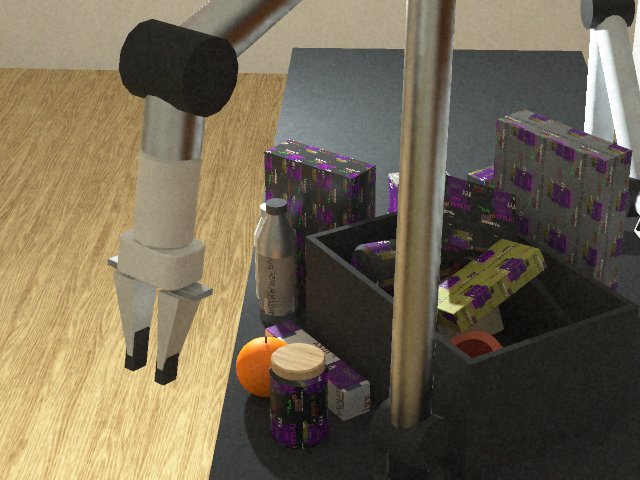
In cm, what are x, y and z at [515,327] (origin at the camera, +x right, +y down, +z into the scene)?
(27.7, 12.4, 192.2)

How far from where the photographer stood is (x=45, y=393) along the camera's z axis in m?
3.454

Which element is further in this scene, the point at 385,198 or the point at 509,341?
the point at 385,198

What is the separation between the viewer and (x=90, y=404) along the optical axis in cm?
340.9

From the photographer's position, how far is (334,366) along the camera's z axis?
180.0 cm

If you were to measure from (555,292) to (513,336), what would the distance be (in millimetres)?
137

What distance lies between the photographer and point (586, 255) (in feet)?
6.086

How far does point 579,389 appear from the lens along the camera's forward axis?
1.696 m

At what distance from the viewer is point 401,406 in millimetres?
1545

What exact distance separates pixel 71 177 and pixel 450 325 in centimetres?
308.0

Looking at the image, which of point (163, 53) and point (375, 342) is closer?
point (163, 53)

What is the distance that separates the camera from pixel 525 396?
164.7 cm

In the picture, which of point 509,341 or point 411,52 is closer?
point 411,52

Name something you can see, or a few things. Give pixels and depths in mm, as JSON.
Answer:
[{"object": "jar", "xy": [298, 396], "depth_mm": 1669}, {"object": "bottle", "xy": [277, 266], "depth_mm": 1940}]

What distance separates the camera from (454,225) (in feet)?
5.844

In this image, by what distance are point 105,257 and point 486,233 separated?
2.450 meters

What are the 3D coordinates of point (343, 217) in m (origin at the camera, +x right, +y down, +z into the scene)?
(0.034, -0.033, 1.974)

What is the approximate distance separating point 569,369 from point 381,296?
0.821 ft
